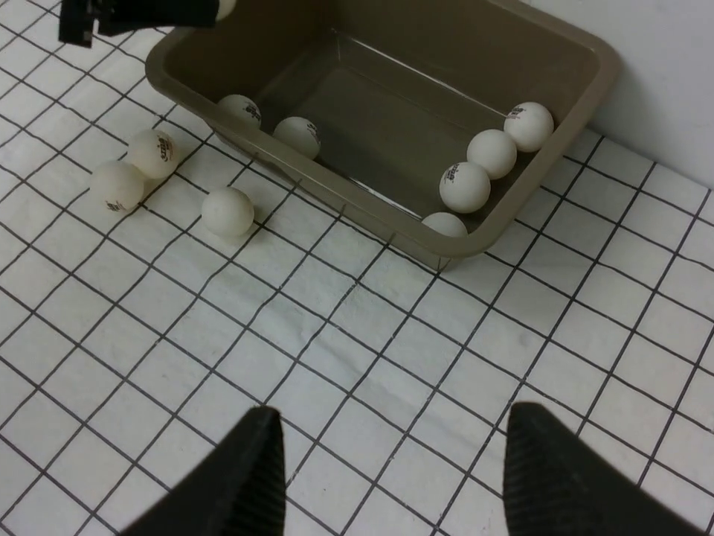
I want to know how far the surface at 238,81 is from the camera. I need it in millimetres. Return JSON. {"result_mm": 596}
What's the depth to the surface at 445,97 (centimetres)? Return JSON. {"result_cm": 61.4}
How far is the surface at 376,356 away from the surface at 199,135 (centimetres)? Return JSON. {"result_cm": 26.8}
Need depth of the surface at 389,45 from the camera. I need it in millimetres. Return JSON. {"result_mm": 629}
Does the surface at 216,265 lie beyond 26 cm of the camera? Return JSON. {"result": true}
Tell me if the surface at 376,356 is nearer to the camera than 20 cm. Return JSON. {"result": false}
